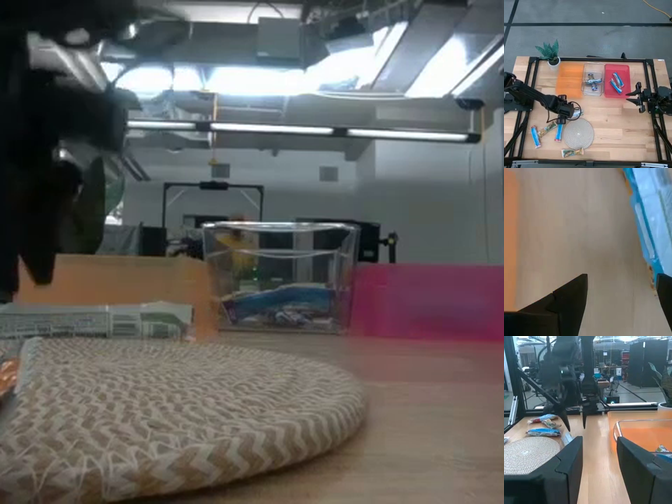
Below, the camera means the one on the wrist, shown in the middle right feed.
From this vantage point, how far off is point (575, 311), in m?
0.080 m
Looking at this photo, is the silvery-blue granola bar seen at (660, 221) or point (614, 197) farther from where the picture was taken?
point (614, 197)
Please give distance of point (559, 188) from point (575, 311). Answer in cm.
12.7 cm
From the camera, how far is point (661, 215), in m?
0.123 m
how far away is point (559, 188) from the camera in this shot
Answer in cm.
16.2 cm
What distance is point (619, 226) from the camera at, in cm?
15.1 cm
